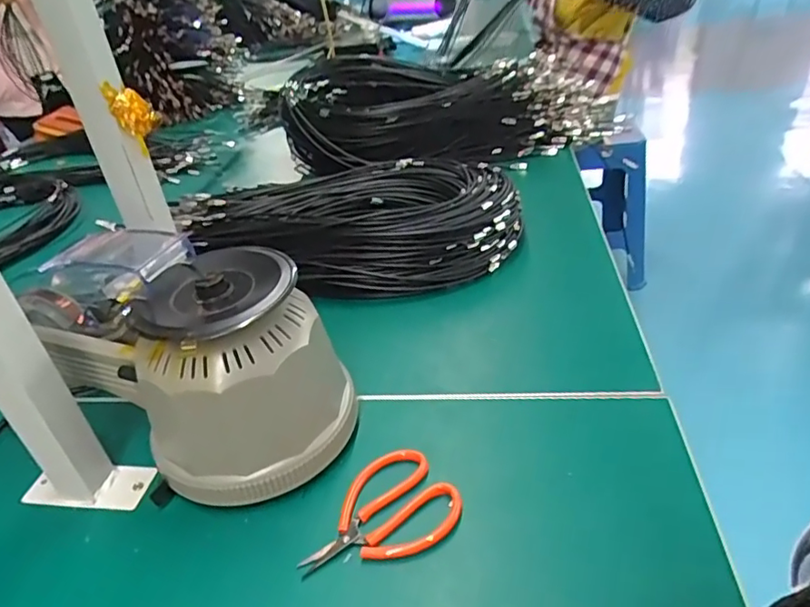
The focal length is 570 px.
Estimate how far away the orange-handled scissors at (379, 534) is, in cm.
39.7
